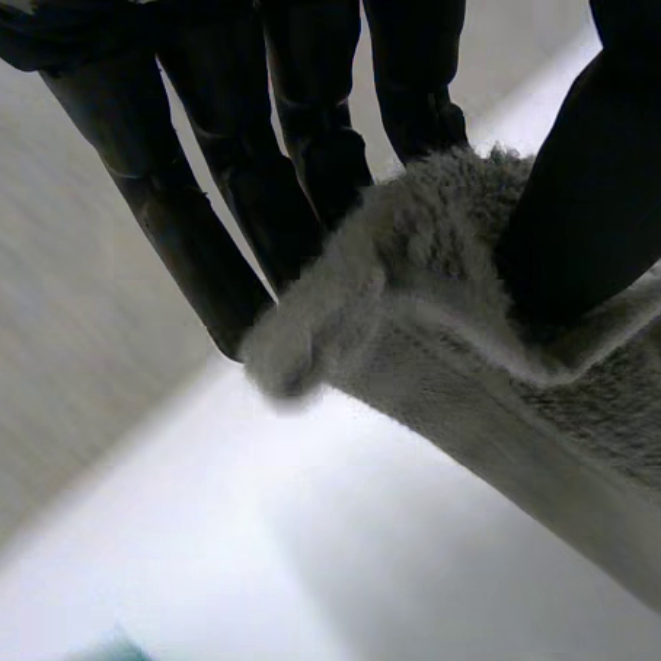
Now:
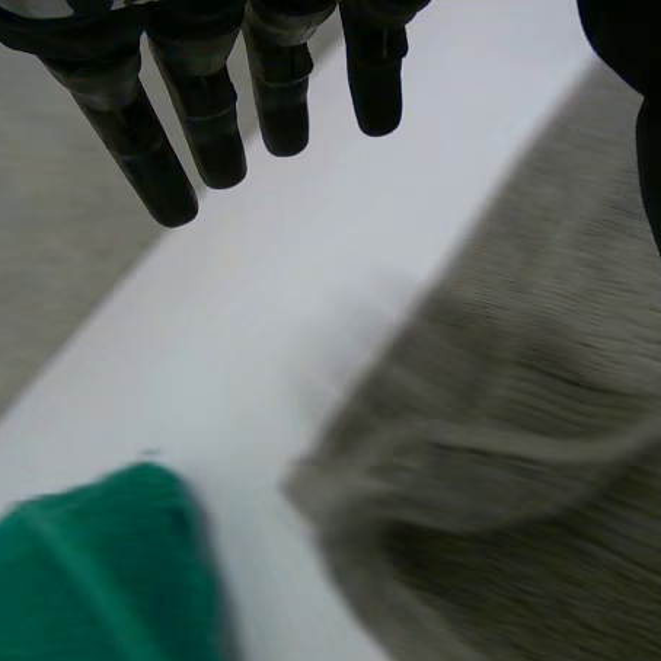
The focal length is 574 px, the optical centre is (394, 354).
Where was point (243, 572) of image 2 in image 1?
out of view
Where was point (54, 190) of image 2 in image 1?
[92, 360]
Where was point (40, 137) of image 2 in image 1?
[89, 314]
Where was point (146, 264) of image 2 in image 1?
[166, 434]
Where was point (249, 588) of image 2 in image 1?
out of view
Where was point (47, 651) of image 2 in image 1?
out of view
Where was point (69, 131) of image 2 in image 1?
[116, 309]
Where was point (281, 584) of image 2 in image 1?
out of view
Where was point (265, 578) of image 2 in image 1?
out of view
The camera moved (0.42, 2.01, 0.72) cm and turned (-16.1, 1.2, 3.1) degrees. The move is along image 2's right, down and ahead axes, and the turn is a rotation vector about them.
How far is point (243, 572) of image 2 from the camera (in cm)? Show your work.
Match in image 1: out of view, so can't triangulate
Estimated depth ≈ 25.1 cm
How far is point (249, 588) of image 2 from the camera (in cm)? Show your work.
Match in image 1: out of view, so can't triangulate
Estimated depth ≈ 24.5 cm
